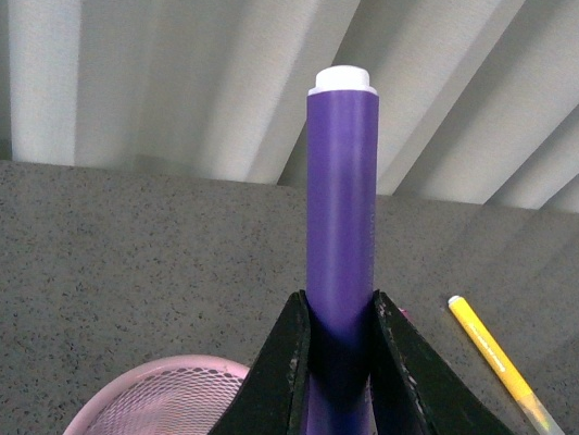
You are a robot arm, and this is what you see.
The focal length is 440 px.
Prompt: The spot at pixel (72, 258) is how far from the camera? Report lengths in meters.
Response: roughly 0.295 meters

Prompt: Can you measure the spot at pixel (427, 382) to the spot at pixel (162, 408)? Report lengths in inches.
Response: roughly 5.1 inches

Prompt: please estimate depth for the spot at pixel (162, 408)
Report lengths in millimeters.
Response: roughly 167 millimeters

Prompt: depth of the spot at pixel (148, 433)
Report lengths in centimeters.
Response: roughly 17.3 centimeters

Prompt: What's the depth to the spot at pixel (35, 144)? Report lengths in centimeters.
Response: roughly 34.4 centimeters

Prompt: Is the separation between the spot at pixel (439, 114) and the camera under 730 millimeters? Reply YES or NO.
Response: YES

